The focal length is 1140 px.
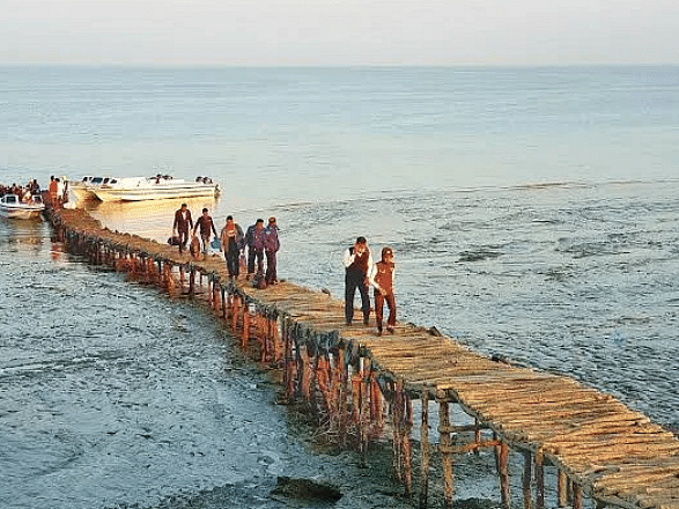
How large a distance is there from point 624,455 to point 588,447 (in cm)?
48

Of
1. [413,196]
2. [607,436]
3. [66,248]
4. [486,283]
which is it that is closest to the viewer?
[607,436]

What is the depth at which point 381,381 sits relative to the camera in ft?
66.7

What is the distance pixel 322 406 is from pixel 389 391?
4.50 metres

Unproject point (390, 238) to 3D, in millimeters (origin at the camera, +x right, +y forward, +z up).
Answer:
(2198, 49283, 674)

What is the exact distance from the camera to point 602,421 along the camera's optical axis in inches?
630

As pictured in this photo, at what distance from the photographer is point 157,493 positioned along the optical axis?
1996cm

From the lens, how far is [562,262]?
139ft

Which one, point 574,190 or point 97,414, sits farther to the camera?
point 574,190

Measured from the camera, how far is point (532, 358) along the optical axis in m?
28.7

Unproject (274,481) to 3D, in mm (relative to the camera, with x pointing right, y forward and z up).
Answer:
(-1150, 20221, -4034)

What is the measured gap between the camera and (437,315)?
3410 centimetres

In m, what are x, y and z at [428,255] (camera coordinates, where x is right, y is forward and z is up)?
(3.47, 44.42, -0.02)

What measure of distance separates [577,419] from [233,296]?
55.0 feet

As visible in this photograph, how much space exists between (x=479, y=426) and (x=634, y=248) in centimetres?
2894

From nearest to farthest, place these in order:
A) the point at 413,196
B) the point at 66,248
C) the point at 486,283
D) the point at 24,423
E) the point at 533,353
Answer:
the point at 24,423, the point at 533,353, the point at 486,283, the point at 66,248, the point at 413,196

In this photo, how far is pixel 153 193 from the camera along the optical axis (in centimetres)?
6511

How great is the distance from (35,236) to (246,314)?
25881mm

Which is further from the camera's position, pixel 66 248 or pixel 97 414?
pixel 66 248

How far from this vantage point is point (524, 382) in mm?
18040

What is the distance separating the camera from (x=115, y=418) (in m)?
24.2

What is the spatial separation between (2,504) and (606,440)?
10482 millimetres

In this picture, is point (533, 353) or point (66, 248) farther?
point (66, 248)
